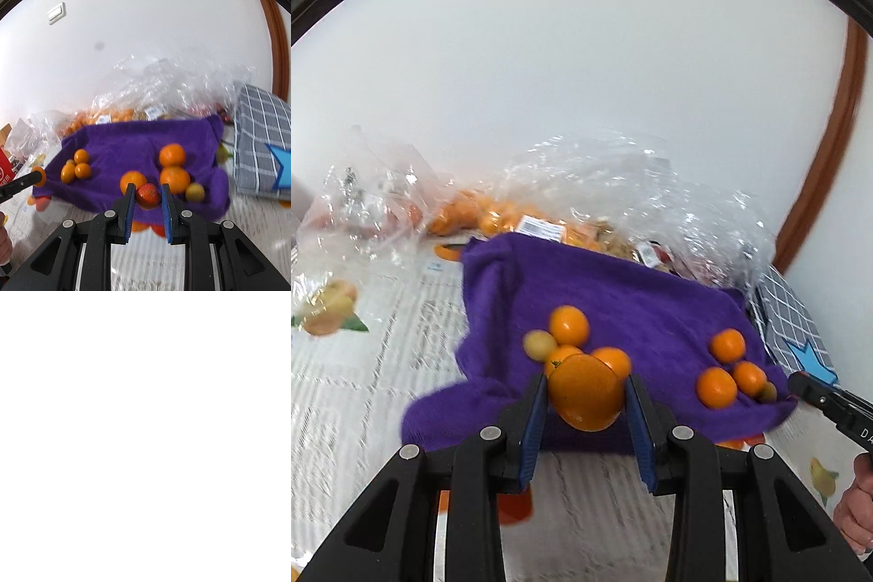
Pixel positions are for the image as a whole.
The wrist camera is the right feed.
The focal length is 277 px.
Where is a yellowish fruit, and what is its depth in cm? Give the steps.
Location: (538, 345)
Edges: (528, 356), (548, 333)
Apparent size = √((548 - 528)² + (356 - 333)²) = 30 px
Real size ≈ 2.3 cm
Distance from the camera = focal length × real size / apparent size = 277 × 2.3 / 30 = 21.2 cm
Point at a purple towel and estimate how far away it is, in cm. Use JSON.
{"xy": [626, 296], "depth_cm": 32.8}
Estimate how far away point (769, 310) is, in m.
0.38
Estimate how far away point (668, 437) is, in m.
0.07
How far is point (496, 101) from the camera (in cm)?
28.0
